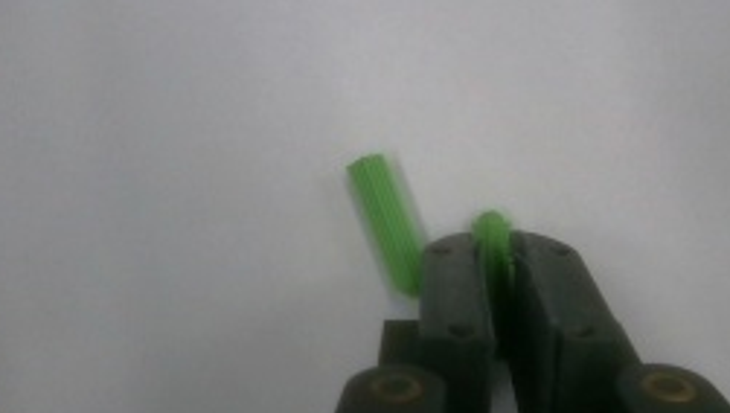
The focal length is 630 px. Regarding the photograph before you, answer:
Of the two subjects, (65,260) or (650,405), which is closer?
(650,405)

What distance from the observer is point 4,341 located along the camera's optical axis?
121 millimetres

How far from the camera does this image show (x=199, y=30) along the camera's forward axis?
124 millimetres

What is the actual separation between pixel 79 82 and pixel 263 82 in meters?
0.04

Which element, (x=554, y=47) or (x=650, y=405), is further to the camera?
(x=554, y=47)

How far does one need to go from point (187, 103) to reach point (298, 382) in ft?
0.18

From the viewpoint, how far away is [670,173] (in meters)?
0.11

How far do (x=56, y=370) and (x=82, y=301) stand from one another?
1.3 cm

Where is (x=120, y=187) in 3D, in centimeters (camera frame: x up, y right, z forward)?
(0.3, -4.4, 12.2)

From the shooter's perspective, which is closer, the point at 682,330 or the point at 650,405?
the point at 650,405

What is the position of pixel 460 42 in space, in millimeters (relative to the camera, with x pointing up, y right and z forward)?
(30, 18, 117)

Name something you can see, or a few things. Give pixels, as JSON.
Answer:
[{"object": "small green peg", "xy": [492, 237]}]

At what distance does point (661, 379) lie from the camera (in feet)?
0.21

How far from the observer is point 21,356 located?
0.395ft

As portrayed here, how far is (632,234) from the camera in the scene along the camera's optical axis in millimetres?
107

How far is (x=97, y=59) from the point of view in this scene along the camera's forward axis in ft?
0.41

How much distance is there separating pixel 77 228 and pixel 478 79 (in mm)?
78

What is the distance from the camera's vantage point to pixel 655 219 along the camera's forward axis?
4.21 inches
